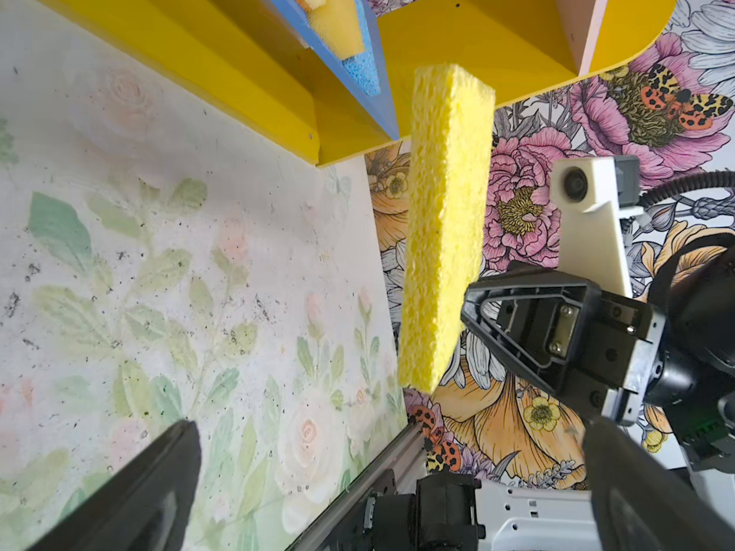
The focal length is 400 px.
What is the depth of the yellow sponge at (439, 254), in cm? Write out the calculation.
Real size ≈ 11.8 cm
Edges: (428, 390), (456, 65)
Apparent size = √((456 - 428)² + (390 - 65)²) = 326 px
Depth = focal length · real size / apparent size = 400 · 11.8 / 326 = 14.5 cm
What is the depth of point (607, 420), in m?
0.090
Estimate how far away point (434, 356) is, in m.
0.158
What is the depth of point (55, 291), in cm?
23.9
